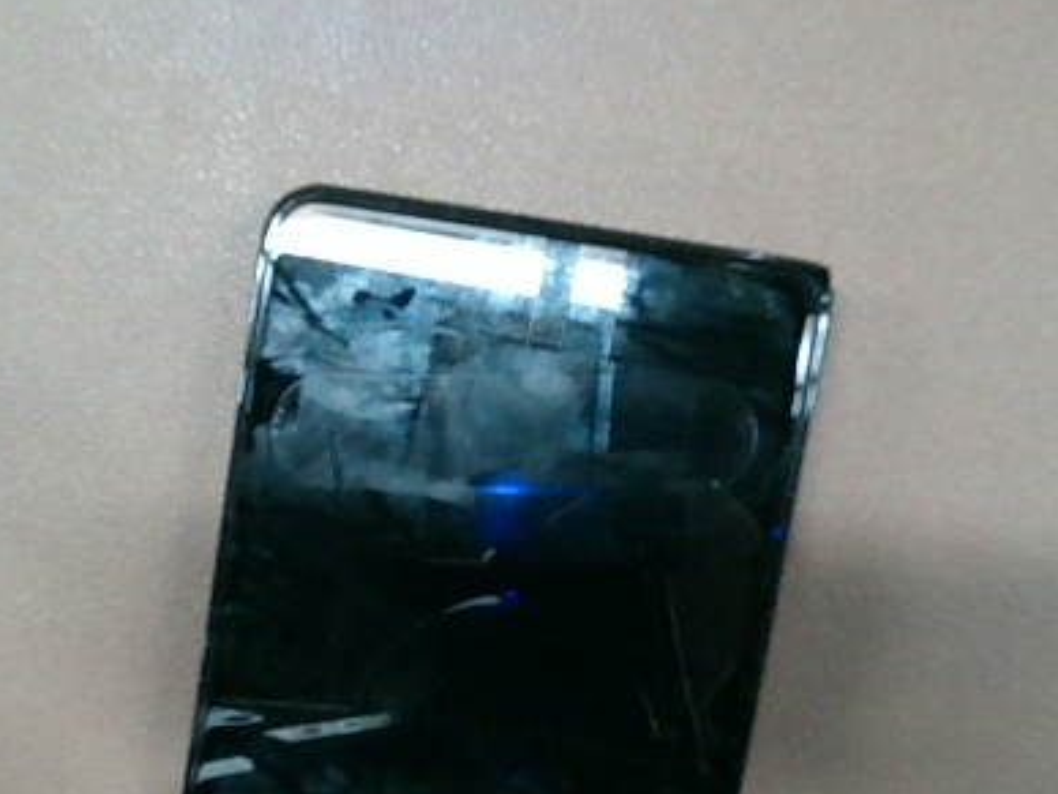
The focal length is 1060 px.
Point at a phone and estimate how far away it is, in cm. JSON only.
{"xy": [497, 658], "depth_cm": 13.6}
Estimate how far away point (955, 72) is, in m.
0.137
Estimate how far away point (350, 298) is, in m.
0.134
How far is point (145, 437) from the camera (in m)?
0.146
